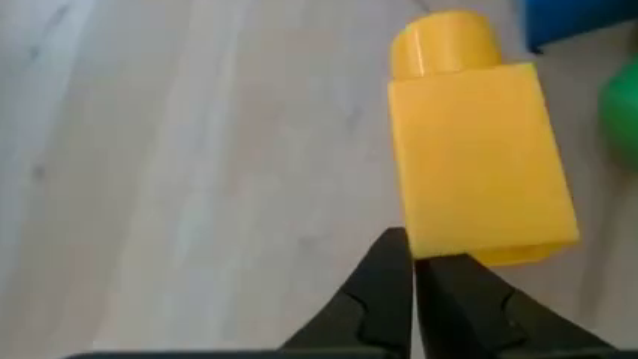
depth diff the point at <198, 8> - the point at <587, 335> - 118 millimeters.
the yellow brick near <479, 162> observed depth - 95 millimeters.
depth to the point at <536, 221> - 90 millimeters.
